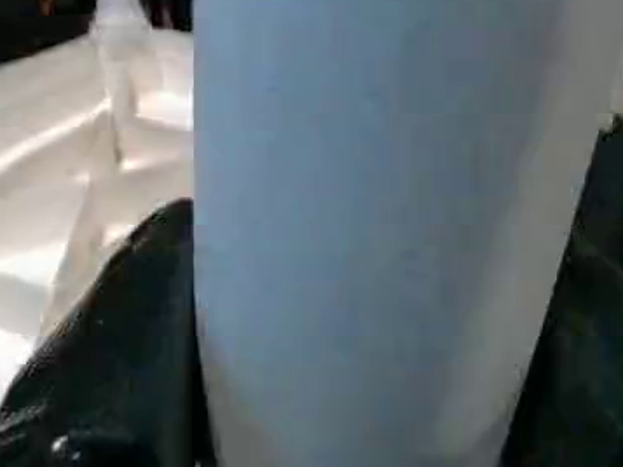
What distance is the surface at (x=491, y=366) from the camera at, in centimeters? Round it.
Roughly 7 centimeters.

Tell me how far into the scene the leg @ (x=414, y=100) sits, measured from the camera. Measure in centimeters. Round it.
5 centimeters from the camera.

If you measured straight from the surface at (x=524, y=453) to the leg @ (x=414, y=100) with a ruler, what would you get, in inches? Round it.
Somewhere around 2 inches.

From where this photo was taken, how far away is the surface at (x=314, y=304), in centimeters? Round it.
Roughly 6 centimeters.

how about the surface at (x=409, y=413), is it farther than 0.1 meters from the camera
nope

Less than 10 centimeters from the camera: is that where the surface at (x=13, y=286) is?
nope

